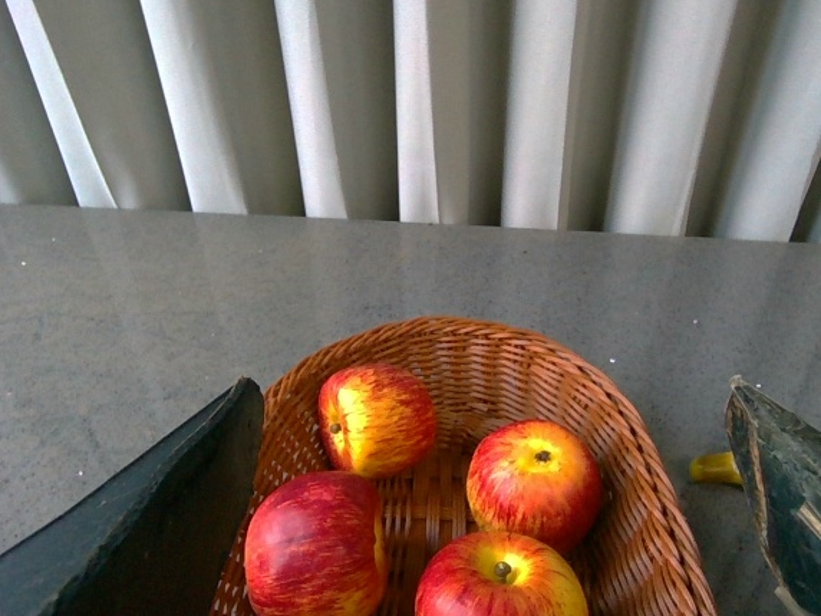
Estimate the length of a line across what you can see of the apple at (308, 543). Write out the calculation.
Real size: about 5.9 cm
Endpoints: (246, 543), (382, 543)
Size in pixels = 382 - 246 = 136 px
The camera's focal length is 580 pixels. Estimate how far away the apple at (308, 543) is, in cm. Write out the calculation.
Depth = focal length * real size / size in pixels = 580 * 5.9 / 136 = 25.2 cm
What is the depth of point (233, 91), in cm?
63.3
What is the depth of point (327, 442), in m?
0.338
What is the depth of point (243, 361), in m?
0.482
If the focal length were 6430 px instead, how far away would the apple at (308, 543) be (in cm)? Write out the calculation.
Depth = focal length * real size / size in pixels = 6430 * 5.9 / 136 = 278.9 cm
